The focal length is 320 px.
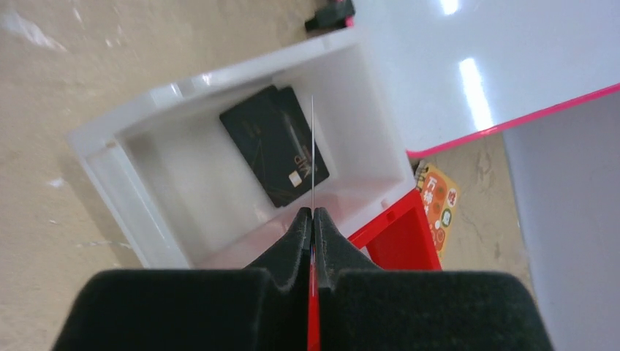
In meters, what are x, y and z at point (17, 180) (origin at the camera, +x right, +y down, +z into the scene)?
(-0.167, 0.000, 0.176)

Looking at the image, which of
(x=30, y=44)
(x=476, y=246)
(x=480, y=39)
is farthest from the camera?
(x=476, y=246)

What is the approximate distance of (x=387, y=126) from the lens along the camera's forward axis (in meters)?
0.218

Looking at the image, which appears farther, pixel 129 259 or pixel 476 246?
pixel 476 246

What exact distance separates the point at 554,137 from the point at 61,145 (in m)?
0.535

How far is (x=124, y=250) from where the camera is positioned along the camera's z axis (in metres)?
0.204

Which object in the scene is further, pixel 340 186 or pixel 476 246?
pixel 476 246

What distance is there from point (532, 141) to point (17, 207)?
0.558m

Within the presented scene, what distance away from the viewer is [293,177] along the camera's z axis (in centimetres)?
26.4

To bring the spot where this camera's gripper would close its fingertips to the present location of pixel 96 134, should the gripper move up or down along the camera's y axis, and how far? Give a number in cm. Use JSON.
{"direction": "up", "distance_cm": 3.8}

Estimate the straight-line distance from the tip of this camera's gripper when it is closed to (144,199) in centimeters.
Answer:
9.4

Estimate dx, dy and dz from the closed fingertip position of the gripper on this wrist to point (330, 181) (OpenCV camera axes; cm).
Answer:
(1.4, -1.4, 13.5)

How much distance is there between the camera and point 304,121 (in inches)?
10.43

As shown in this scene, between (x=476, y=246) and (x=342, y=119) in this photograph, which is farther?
(x=476, y=246)

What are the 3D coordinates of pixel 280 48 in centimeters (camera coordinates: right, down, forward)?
(-2.9, -10.8, 25.9)

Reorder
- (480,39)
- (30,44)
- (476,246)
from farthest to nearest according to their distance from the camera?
(476,246), (480,39), (30,44)

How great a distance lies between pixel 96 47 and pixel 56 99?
3.9cm

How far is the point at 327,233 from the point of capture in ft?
0.348

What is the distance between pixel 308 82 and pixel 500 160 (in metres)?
0.326

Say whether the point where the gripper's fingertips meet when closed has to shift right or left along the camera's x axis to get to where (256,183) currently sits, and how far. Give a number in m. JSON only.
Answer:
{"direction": "left", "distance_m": 0.045}

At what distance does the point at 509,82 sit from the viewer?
0.246 metres

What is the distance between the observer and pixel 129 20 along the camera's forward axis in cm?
20.2

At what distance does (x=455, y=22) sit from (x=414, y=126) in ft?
0.274

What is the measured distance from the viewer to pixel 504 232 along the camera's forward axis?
45.5cm

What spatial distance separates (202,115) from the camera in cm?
22.8

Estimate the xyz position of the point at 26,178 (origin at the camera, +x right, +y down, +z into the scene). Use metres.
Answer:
(-0.164, -0.001, 0.178)

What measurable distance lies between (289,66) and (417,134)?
14.0 centimetres
